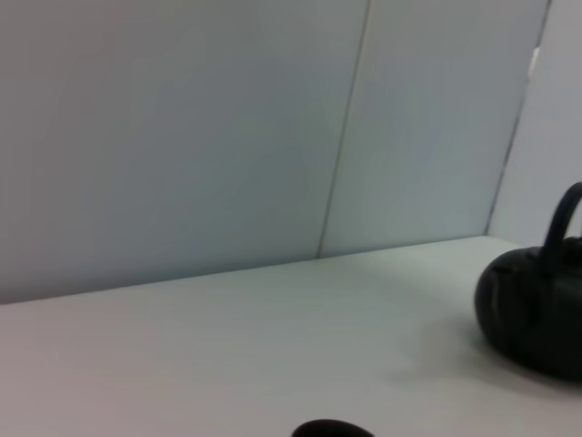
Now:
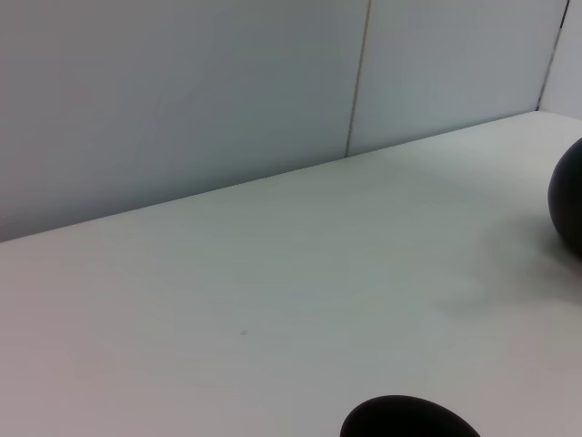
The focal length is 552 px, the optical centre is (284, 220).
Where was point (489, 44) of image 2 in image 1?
[440, 177]
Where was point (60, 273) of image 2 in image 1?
[83, 327]
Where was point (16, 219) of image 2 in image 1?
[48, 284]
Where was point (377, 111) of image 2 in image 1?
[345, 223]
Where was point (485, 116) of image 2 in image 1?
[437, 236]
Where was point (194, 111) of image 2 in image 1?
[197, 211]
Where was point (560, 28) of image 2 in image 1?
[503, 169]
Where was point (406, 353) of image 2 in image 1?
[349, 405]
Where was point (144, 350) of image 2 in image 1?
[148, 386]
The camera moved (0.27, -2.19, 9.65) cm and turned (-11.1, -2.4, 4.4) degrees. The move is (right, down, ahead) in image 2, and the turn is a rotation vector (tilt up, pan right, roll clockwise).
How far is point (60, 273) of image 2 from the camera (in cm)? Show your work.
Same point in image 1: (83, 327)
Lens distortion: small
Corrected for the turn = (83, 327) rotated by (11.1, 2.4, -4.4) degrees = (117, 232)
Parallax in x = 117 − 60 = 57 px
Pixels from centre = 117 − 284 = -167 px
Depth = (focal length × move right − pixels from centre × move ahead) ÷ parallax = (552 × 0.27 − (-167) × 9.65) ÷ 57 = (149.04 − (-1611.55)) ÷ 57 = 1760.59 ÷ 57 = 30.9 cm
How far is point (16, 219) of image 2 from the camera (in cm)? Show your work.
Same point in image 1: (48, 284)
Lens distortion: small
Corrected for the turn = (48, 284) rotated by (11.1, 2.4, -4.4) degrees = (78, 193)
Parallax in x = 78 − 16 = 62 px
Pixels from centre = 78 − 284 = -206 px
Depth = (focal length × move right − pixels from centre × move ahead) ÷ parallax = (552 × 0.27 − (-206) × 9.65) ÷ 62 = (149.04 − (-1987.9)) ÷ 62 = 2136.94 ÷ 62 = 34.5 cm
